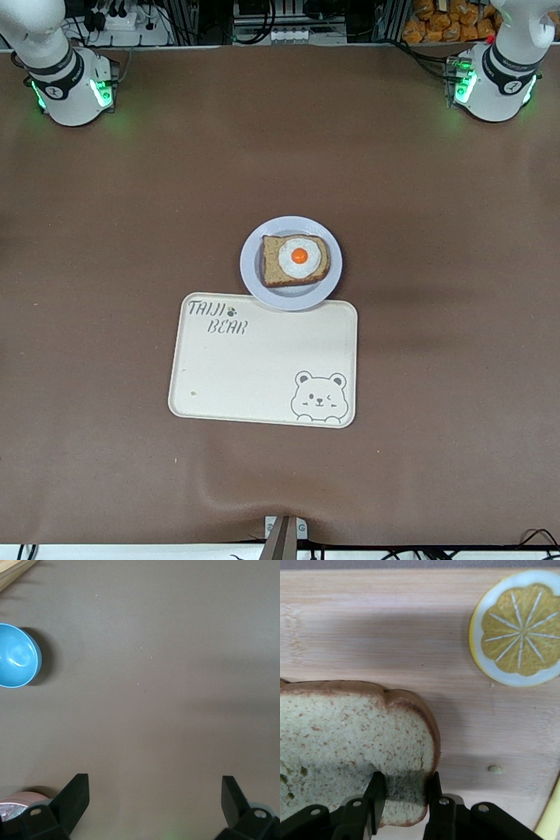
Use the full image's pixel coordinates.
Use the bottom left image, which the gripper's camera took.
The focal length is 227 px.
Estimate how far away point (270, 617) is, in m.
0.514
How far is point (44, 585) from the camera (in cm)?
49.2
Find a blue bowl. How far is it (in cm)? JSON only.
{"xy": [9, 655], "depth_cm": 51.4}
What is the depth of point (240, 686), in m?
0.553
